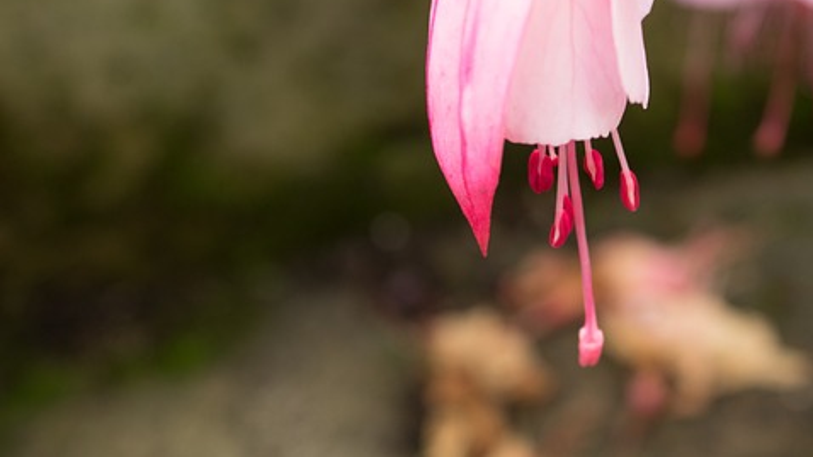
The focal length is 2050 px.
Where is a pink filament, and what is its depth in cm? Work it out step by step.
Position in the image: (584, 260)
Edges: (570, 143), (594, 364)
Size in the image = sqrt((594 - 570)^2 + (364 - 143)^2) = 222 px
Actual size ≈ 2.1 cm
Depth = focal length * actual size / size in the image = 2050 * 2.1 / 222 = 19.4 cm
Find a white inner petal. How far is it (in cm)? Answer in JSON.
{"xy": [567, 45], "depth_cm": 18.3}
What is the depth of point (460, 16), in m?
0.178
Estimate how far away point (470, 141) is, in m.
0.173
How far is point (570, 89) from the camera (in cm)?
18.4
